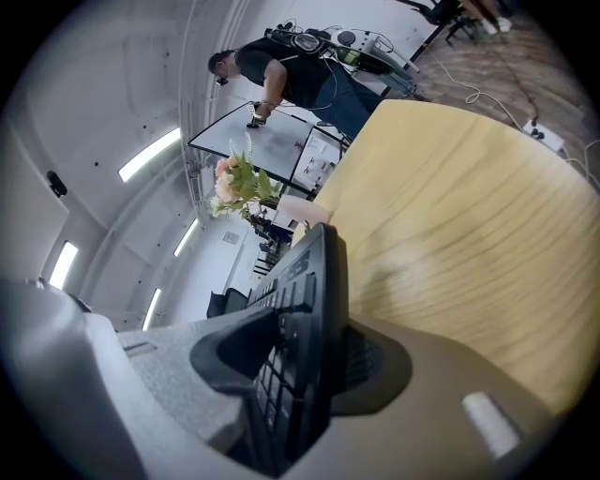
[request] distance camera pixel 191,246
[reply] 377.6 centimetres
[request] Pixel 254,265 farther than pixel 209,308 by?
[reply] 325.5 centimetres
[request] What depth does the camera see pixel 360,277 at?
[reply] 18.6 centimetres
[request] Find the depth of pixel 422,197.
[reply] 12.9 centimetres
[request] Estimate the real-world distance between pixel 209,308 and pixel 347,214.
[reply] 154.1 centimetres
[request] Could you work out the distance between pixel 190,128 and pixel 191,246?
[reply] 323.5 centimetres
